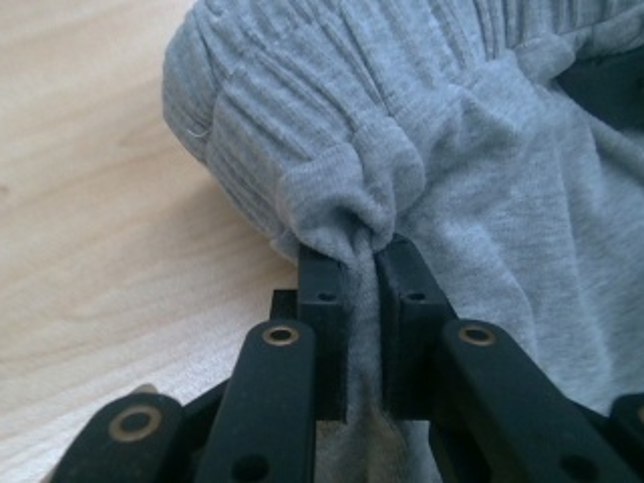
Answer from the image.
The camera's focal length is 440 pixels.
how far away is the elastic waistband at pixel (355, 190) from the camera in this shot Answer: approximately 8.9 centimeters
Tell me how far into the scene the spot at (421, 226) sits, measured from the camera. Answer: approximately 10.6 centimeters
Check whether the spot at (310, 93) lies at a greater depth than the spot at (218, 254). Answer yes or no. Answer: no
